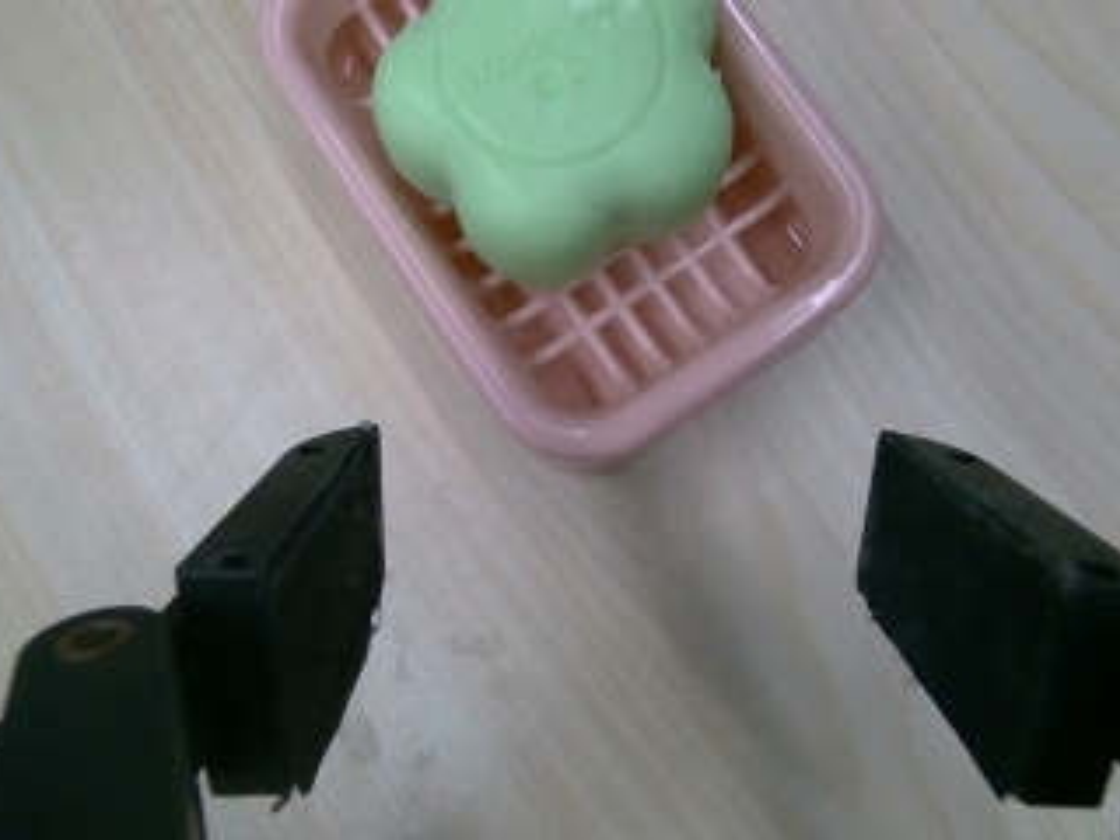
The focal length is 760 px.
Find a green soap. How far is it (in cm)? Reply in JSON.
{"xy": [558, 124], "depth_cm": 12.7}
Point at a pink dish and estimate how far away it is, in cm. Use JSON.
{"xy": [719, 344], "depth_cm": 14.3}
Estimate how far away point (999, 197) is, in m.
0.172
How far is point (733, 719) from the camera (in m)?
0.168
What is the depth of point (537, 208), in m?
0.129
